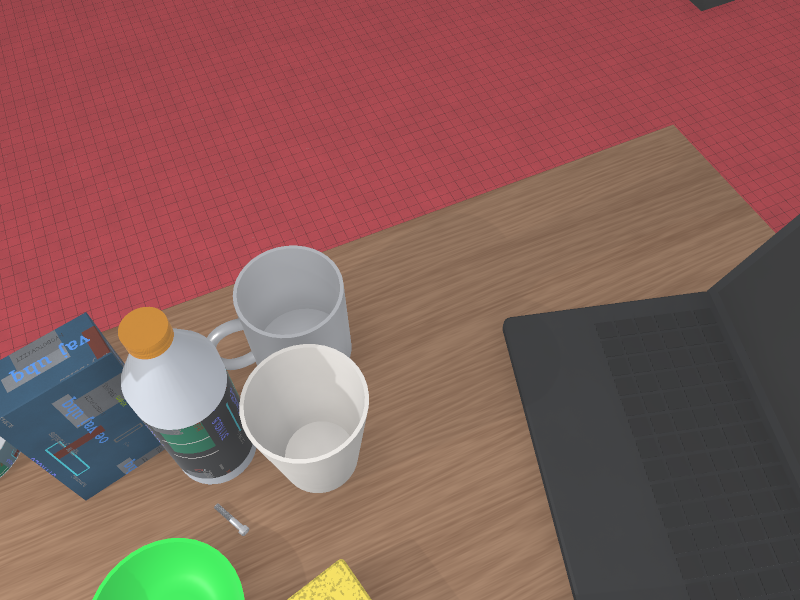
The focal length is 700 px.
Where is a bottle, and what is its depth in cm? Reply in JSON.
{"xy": [184, 396], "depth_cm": 45.3}
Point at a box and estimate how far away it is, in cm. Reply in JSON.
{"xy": [73, 409], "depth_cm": 47.4}
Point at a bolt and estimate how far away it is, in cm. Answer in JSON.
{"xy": [232, 520], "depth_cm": 55.2}
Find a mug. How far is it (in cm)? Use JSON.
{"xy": [287, 305], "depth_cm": 64.9}
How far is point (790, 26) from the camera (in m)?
2.105
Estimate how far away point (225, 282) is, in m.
1.615
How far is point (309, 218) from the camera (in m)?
1.715
